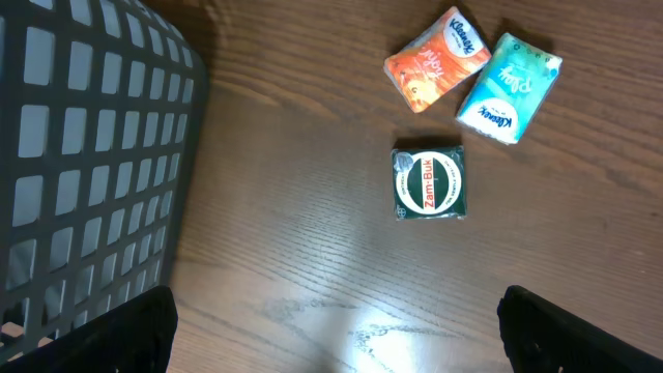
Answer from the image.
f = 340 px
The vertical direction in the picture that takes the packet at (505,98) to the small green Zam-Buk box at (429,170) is down.
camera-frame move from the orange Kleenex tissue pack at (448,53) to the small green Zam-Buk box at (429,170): 0.9 cm left, 9.3 cm down and 2.2 cm forward
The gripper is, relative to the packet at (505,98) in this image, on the left.
